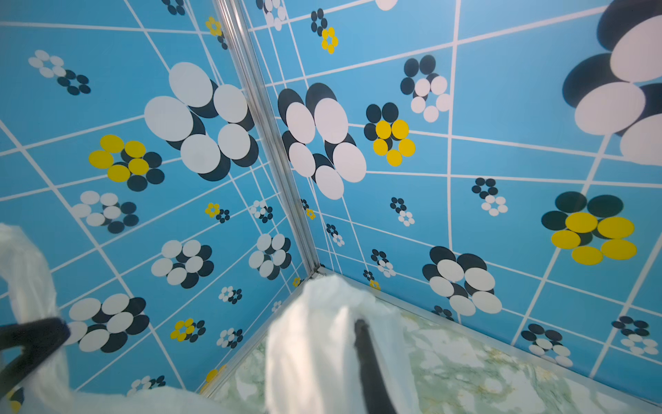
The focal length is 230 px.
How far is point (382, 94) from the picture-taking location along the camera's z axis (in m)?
0.41

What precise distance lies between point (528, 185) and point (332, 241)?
1.639 feet

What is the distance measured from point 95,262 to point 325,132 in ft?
1.53

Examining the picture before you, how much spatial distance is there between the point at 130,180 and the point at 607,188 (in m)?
0.74

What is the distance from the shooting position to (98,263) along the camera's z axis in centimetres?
39.2

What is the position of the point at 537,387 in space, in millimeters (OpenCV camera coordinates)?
(334, 314, 412)

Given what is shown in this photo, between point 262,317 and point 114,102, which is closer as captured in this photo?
point 114,102

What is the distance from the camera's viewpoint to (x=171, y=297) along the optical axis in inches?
19.15

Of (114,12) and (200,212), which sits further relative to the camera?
(200,212)

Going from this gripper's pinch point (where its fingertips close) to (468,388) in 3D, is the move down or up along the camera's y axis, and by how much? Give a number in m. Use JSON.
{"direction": "down", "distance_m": 0.279}

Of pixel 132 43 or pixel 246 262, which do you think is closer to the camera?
pixel 132 43

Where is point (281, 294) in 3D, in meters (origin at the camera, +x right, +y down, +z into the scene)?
(-0.216, 0.282, 0.738)

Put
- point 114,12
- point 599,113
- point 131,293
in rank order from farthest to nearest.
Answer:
point 131,293, point 114,12, point 599,113

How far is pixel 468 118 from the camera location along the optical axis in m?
0.36

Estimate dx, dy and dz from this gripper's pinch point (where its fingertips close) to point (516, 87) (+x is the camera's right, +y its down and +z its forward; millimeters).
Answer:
(223, -192, 214)

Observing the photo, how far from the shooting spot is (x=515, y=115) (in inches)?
12.71

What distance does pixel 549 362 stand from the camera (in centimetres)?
44.3

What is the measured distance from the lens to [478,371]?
450mm

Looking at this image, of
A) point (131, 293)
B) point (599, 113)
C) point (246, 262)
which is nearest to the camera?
point (599, 113)

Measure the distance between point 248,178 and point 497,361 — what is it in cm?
66.7

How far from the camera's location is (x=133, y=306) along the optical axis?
43.8 cm

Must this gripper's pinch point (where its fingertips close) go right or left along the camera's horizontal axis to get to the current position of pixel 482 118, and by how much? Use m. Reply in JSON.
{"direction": "right", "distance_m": 0.200}

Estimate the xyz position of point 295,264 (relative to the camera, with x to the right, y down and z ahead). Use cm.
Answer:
(-17.9, 19.9, 76.8)

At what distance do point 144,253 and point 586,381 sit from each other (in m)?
0.84

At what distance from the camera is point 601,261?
1.119 ft

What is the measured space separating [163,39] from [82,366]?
55.2 centimetres

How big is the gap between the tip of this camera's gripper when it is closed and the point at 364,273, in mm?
611
